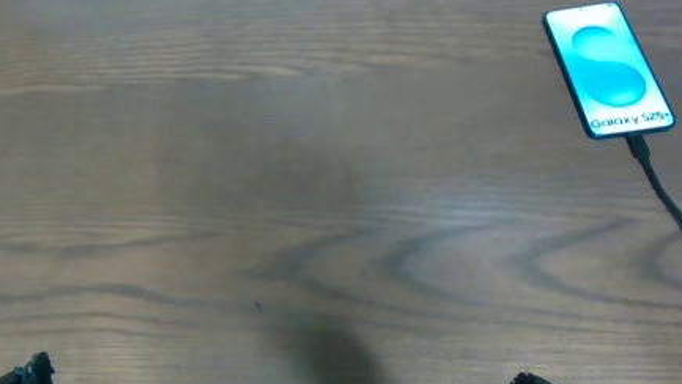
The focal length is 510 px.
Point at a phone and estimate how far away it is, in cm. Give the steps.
Position in the image: (613, 85)
Endpoints: (567, 87), (645, 56)
Span in pixels = sqrt((645 - 567)^2 + (87 - 56)^2) = 84 px
True span: about 8.2 cm
Distance from the camera = focal length * true span / span in pixels = 510 * 8.2 / 84 = 49.8 cm
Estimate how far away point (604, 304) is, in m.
0.41
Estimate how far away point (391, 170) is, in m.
0.48
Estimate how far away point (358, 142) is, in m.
0.50
